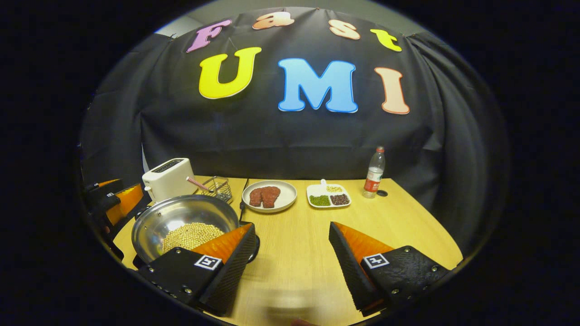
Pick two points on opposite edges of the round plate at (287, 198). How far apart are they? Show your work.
True size ≈ 20.7 cm
Opposite edges: (242, 196), (296, 196)
Size in the image = 296 − 242 = 54 px
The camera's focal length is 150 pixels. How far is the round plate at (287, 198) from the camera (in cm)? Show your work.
Distance = focal length × true size ÷ size in the image = 150 × 20.7 ÷ 54 = 57.5 cm
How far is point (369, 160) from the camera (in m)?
0.626
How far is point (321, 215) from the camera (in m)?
0.439
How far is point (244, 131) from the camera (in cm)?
62.5
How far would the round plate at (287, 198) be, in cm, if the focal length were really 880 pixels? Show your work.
Distance = focal length × true size ÷ size in the image = 880 × 20.7 ÷ 54 = 337.3 cm
